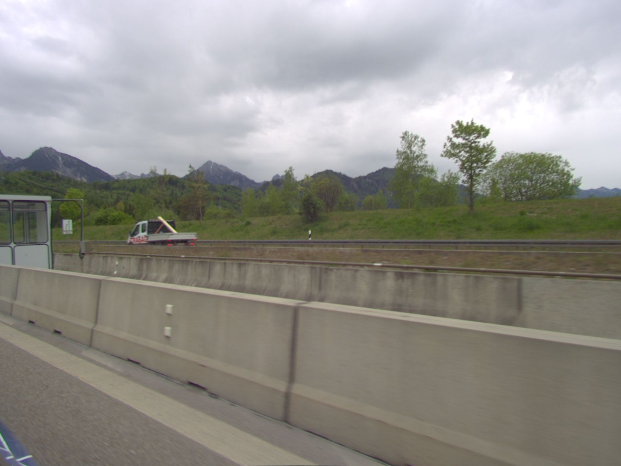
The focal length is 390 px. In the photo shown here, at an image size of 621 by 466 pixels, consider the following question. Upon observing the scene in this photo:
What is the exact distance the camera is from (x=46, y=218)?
43.8 ft

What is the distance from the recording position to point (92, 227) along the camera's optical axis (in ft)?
209

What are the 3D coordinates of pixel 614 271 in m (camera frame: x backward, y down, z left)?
(-5.46, 0.52, -4.19)

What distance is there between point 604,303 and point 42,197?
50.9ft

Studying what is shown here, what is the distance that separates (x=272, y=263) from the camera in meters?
8.88

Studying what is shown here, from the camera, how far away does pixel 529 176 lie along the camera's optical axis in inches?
1328

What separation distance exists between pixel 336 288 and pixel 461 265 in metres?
2.25

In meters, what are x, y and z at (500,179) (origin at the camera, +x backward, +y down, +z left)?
(-38.12, -5.03, -18.45)

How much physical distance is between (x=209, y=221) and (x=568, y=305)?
4457cm

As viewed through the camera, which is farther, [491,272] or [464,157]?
[464,157]

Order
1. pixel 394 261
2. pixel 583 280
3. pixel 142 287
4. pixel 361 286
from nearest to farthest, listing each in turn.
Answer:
pixel 583 280 → pixel 361 286 → pixel 394 261 → pixel 142 287

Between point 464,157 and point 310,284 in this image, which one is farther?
point 464,157

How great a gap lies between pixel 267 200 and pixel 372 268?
130 feet

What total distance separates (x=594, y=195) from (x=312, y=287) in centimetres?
2844

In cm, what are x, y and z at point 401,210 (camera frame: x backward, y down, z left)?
(-3402, -193, -791)

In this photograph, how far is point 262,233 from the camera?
36.7 m

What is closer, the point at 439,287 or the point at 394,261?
the point at 439,287

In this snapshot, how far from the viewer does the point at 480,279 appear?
19.2ft

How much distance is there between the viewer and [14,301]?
717 cm

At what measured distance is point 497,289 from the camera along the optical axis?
18.6 feet

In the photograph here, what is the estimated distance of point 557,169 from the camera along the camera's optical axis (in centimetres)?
3397

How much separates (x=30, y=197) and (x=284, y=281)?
1038 cm

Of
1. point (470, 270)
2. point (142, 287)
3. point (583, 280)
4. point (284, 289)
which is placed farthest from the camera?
point (142, 287)
